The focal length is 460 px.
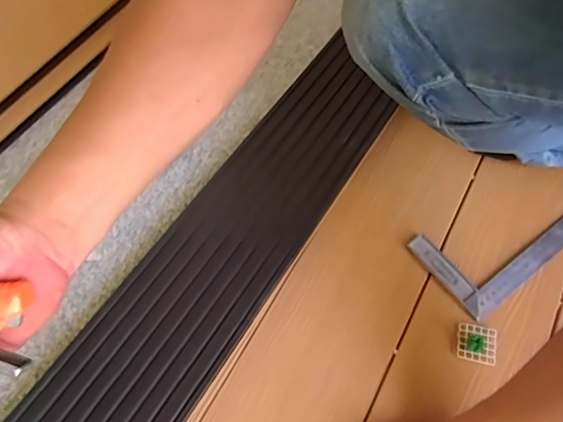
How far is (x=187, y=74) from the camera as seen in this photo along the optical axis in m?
0.345

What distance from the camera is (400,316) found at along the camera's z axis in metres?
0.546

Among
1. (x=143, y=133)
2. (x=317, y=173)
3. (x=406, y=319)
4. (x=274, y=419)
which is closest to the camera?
(x=143, y=133)

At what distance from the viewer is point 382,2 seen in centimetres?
32.9

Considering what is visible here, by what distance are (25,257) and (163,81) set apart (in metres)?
0.148

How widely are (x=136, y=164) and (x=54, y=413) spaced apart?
11.86 inches

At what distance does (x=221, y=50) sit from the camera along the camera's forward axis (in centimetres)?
35.1

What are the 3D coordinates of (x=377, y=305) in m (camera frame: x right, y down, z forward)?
(0.116, 0.114, 0.551)

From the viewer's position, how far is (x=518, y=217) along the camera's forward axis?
606mm

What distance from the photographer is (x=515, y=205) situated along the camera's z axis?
61.7 centimetres

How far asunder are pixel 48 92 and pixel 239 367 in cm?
53.2

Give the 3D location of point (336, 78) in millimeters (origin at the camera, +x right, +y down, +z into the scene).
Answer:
(84, -204, 708)

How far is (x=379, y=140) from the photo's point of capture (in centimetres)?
67.1

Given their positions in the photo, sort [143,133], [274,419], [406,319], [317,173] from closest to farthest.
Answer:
[143,133], [274,419], [406,319], [317,173]

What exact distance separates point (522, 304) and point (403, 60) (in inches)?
14.37

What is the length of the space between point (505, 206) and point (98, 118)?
0.523 metres

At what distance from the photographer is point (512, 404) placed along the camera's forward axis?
0.369 meters

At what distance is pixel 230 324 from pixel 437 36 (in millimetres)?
359

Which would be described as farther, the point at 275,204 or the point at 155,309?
the point at 275,204

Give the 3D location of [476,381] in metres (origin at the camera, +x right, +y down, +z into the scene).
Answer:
(0.219, 0.191, 0.506)

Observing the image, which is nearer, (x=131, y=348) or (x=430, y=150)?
(x=131, y=348)

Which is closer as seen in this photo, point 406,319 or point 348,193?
point 406,319

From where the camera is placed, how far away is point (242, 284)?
0.543 meters
